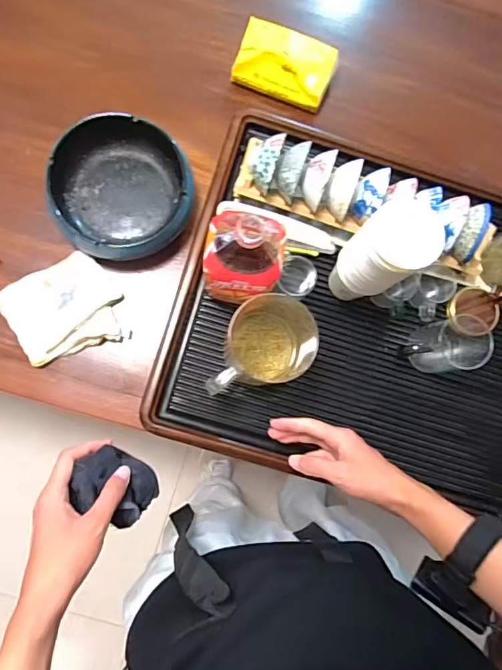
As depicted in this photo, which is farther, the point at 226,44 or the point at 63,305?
the point at 226,44

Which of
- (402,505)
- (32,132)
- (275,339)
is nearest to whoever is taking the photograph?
(402,505)

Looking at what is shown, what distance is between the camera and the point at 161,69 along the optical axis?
0.783 m

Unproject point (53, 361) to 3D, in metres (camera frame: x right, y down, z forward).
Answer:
(-0.283, 0.038, 0.673)

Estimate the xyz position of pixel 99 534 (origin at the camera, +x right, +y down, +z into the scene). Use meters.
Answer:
(-0.130, 0.170, 0.403)

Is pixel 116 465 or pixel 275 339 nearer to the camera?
pixel 116 465

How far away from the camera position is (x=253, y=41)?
725 mm

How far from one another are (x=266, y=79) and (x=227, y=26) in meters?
0.147

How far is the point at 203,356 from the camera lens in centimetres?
67.2

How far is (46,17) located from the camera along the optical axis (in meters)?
0.748

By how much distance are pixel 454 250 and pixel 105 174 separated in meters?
0.518

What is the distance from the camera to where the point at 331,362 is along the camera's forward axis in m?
0.686

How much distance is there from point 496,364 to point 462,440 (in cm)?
12.5

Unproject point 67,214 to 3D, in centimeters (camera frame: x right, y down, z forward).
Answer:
(-26.3, -17.2, 67.6)

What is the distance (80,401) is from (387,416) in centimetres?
44.7

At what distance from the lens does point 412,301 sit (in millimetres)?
679

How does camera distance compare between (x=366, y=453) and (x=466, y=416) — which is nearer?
(x=366, y=453)

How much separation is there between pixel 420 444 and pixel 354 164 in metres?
0.412

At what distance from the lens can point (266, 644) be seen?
1.188 feet

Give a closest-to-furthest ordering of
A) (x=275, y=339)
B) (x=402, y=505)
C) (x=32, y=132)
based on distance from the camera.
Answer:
1. (x=402, y=505)
2. (x=275, y=339)
3. (x=32, y=132)

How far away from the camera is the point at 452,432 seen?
70.1 cm

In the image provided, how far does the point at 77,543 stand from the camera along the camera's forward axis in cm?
39.1

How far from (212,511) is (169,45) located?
2.474 feet
